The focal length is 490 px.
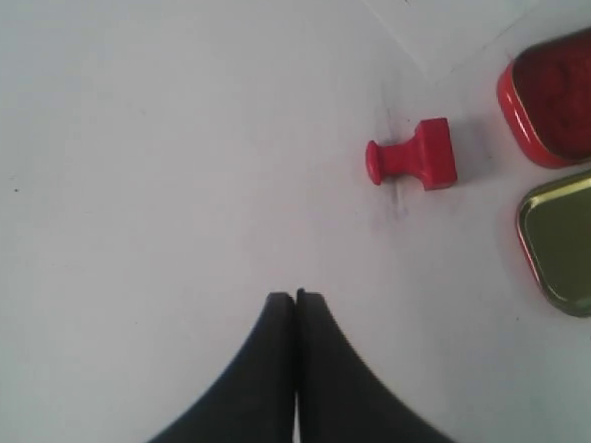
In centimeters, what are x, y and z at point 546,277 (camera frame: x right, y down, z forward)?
(15.9, 3.5, 32.1)

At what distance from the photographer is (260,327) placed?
0.098m

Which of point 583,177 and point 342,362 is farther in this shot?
point 583,177

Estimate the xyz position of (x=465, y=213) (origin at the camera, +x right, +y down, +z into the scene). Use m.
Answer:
(0.110, -0.005, 0.324)

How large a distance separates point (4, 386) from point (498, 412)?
0.285 meters

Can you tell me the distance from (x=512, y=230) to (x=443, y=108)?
92 mm

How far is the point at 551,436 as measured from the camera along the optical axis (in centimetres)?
30.5

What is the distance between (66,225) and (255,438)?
27.3 centimetres

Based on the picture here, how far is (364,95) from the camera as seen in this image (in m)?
0.332

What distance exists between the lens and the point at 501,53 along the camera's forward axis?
0.347 m

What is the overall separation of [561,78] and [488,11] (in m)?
0.070

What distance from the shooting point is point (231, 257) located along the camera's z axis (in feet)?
1.001

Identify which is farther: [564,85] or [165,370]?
[564,85]

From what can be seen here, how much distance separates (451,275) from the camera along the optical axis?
0.316 m

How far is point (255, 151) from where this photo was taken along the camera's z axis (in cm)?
31.9

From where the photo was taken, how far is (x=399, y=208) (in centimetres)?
32.0

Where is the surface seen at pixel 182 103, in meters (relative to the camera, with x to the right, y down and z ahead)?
(-0.074, -0.078, 0.322)

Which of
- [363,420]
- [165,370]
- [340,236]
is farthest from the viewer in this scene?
[340,236]

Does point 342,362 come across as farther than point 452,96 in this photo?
No

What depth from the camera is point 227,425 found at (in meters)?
0.067

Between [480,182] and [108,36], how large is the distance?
26.7 cm

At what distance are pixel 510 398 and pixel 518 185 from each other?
0.134m

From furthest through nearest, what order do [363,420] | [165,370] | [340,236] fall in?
[340,236], [165,370], [363,420]
